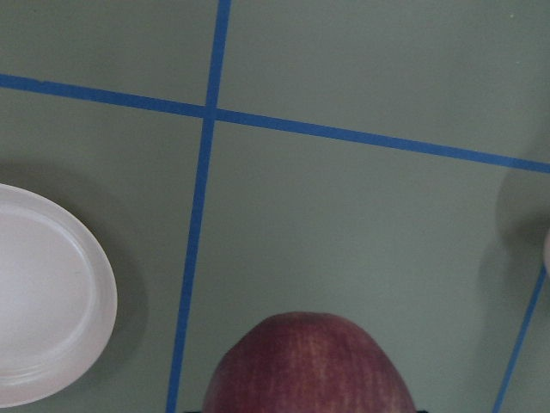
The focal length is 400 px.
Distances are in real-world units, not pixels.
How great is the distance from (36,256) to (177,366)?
16.8 cm

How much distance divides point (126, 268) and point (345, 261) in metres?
0.212

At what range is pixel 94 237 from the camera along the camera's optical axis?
1.079 feet

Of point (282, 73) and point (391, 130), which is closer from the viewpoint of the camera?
point (282, 73)

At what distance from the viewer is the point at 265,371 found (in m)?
0.163

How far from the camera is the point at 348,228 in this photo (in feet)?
1.308

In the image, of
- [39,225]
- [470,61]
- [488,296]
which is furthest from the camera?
[488,296]

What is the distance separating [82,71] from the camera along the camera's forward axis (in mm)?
319

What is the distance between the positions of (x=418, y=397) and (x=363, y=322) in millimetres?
133

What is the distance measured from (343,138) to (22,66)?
0.896 ft

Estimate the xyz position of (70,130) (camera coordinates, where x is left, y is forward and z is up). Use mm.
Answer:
(168, 328, 64)

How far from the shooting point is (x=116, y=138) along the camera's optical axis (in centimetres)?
33.6

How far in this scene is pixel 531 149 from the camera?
420mm

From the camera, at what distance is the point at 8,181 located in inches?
12.94

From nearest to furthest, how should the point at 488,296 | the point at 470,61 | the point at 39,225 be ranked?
1. the point at 39,225
2. the point at 470,61
3. the point at 488,296

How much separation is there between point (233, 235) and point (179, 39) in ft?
0.577

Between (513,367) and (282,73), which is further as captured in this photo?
(513,367)

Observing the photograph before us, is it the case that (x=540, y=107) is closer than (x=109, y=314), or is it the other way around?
(x=109, y=314)

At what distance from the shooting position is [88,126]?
330 mm

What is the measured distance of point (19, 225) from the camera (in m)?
0.332

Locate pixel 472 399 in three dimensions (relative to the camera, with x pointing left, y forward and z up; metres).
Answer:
(-0.242, 0.487, -0.234)

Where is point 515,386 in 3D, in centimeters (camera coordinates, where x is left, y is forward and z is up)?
(-30.0, 49.6, -22.3)

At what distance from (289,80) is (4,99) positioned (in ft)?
0.758
